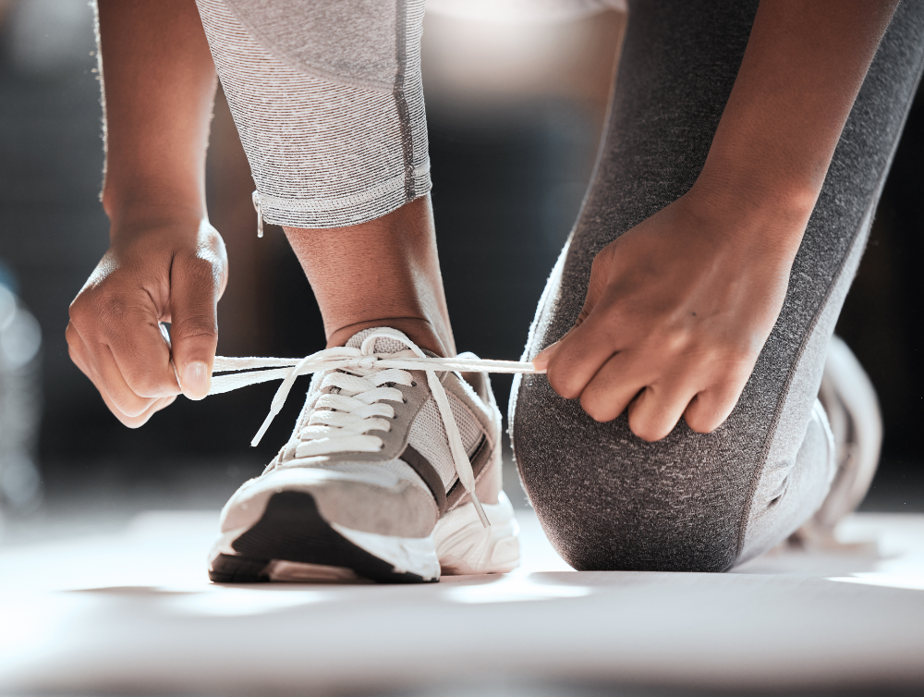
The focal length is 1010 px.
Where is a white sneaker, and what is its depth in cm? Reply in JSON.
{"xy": [372, 472], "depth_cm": 44.8}
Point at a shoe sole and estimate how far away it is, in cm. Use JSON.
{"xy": [318, 550], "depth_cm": 42.4}
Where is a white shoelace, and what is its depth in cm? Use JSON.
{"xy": [361, 396], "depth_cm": 49.7}
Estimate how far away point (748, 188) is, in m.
0.459
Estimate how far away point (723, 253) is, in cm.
45.2
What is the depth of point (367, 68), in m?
0.505
